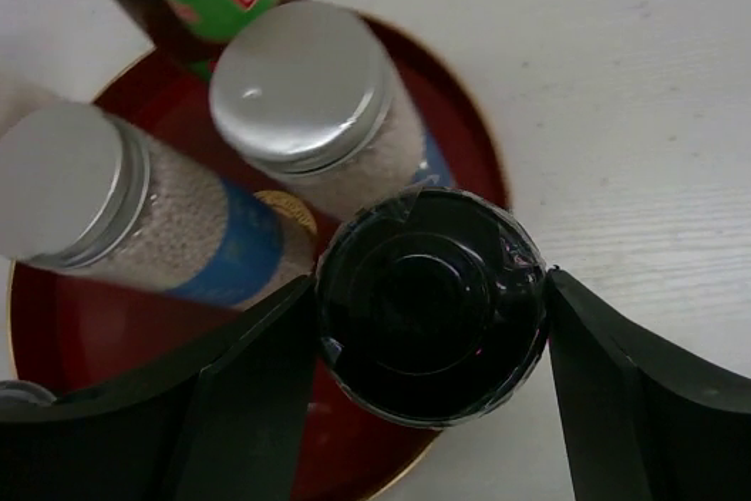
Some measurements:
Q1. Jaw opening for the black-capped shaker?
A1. Around 54 millimetres across.

